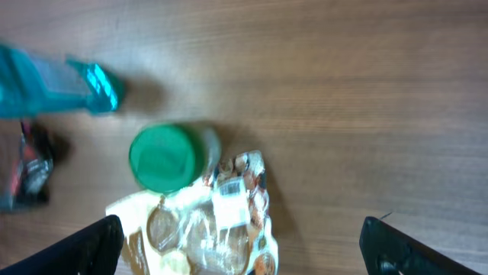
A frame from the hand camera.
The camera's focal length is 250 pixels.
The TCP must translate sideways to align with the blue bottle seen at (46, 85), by 18 cm to the left.
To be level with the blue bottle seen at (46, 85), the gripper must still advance 15 cm.
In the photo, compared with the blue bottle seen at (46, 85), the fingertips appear lower.
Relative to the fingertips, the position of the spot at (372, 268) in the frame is lower.
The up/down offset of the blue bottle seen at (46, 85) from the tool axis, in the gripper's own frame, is 2 cm up.
